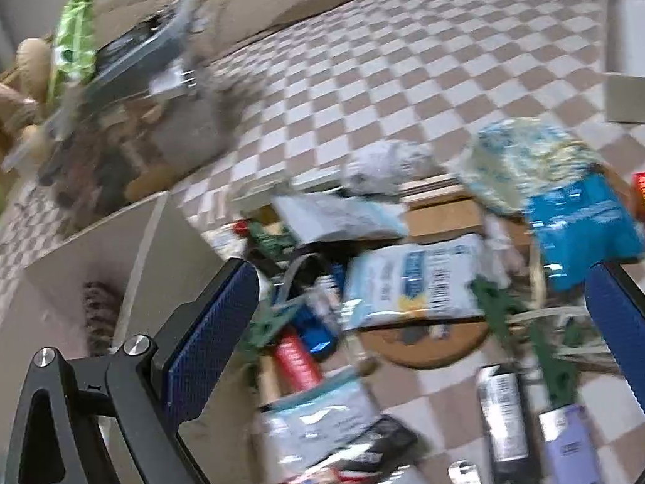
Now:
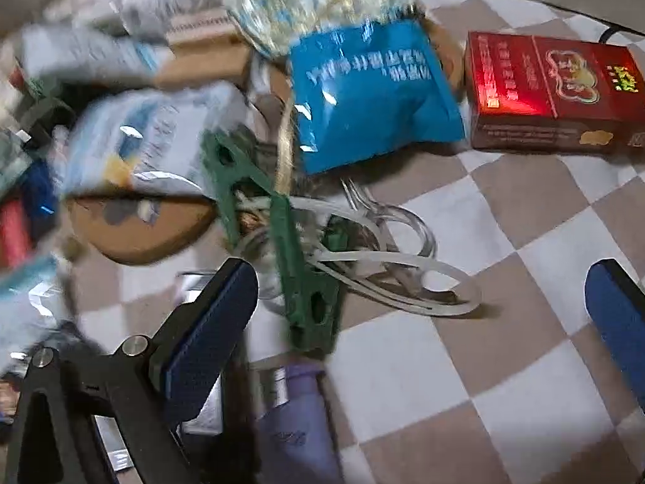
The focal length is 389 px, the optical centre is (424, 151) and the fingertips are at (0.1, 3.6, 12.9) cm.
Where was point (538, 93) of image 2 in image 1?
out of view
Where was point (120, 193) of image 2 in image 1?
[411, 322]
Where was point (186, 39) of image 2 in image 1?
[421, 200]
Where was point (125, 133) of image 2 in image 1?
[407, 280]
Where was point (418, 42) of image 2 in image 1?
[608, 192]
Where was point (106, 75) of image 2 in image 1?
[361, 233]
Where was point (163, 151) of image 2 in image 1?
[444, 290]
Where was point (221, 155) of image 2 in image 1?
[489, 289]
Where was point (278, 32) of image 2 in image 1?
[508, 194]
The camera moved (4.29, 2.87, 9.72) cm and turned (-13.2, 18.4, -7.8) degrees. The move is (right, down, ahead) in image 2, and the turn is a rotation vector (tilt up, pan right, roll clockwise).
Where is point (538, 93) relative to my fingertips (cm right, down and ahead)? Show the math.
In image 1: out of view, so can't triangulate
Depth by eye ≈ 16.0 cm
Right of the camera ≈ 4.9 cm
Down from the camera ≈ -2.5 cm
Offset = (right, down, depth) - fingertips = (4.9, -2.5, 16.0) - (0.1, 3.6, 12.9) = (4.8, -6.1, 3.1) cm
Between the fingers? no
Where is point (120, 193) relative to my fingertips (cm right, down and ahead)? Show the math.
In image 1: (411, 322)
Lens distortion: too large to triangulate
Depth by eye ≈ 13.4 cm
Right of the camera ≈ -13.6 cm
Down from the camera ≈ 1.9 cm
Offset = (right, down, depth) - fingertips = (-13.6, 1.9, 13.4) - (0.1, 3.6, 12.9) = (-13.7, -1.7, 0.5) cm
Between the fingers? no
